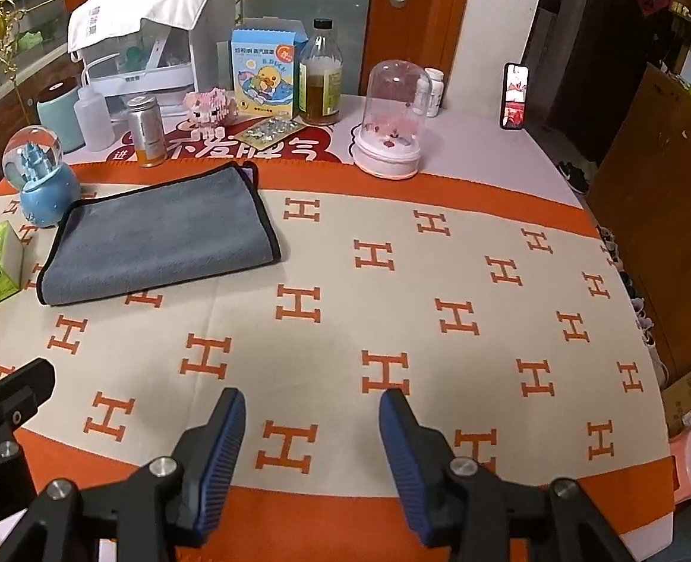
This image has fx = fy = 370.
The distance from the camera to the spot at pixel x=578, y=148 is 247cm.
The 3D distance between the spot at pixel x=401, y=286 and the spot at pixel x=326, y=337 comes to 11cm.
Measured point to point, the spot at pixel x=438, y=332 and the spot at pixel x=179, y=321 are 27cm apart.
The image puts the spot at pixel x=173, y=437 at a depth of 27cm.
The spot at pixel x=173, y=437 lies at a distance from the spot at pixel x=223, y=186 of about 33cm.
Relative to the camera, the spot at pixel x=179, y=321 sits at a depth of 35cm.
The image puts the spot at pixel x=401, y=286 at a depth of 41cm.
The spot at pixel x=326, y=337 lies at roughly 36cm from the camera.
